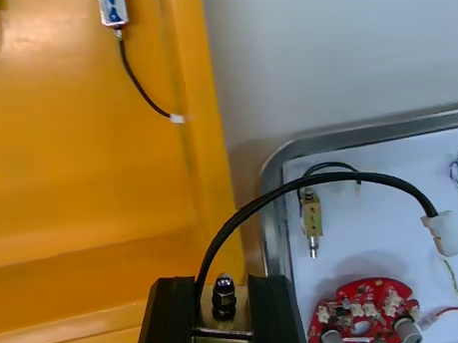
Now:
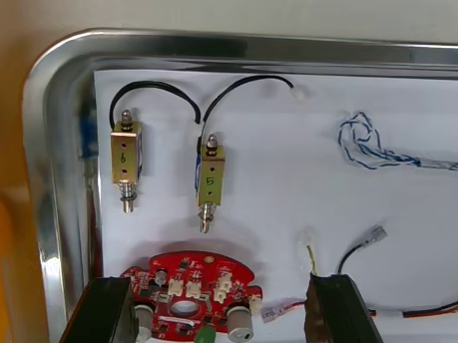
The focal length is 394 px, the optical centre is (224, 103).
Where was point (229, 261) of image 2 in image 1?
[393, 282]
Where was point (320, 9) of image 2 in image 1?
[421, 89]
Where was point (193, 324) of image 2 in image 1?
[368, 341]
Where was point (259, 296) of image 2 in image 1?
[417, 307]
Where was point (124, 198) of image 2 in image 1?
[311, 248]
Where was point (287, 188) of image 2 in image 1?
[421, 219]
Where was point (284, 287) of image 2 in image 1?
[431, 298]
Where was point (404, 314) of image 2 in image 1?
out of view
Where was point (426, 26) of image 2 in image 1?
out of view
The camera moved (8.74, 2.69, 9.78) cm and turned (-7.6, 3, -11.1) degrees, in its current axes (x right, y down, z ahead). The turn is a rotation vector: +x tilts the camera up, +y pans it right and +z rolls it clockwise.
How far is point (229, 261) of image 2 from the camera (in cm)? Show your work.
Same point in image 1: (393, 282)
Lens distortion: small
Corrected for the turn = (393, 282) rotated by (7.6, -3, 11.1) degrees = (331, 245)
Shift in x = 331 - 229 = 102 px
Pixels from centre = 331 - 224 = 107 px
Depth = (focal length * move right - pixels from centre * move ahead) / shift = (394 * 8.74 - 107 * 9.78) / 102 = (3443.56 - 1046.46) / 102 = 2397.1 / 102 = 23.5 cm
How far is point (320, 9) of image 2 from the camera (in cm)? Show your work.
Same point in image 1: (421, 89)
Lens distortion: small
Corrected for the turn = (421, 89) rotated by (7.6, -3, 11.1) degrees = (401, 73)
Shift in x = 401 - 320 = 81 px
Pixels from centre = 401 - 224 = 177 px
Depth = (focal length * move right - pixels from centre * move ahead) / shift = (394 * 8.74 - 177 * 9.78) / 81 = (3443.56 - 1731.06) / 81 = 1712.5 / 81 = 21.1 cm
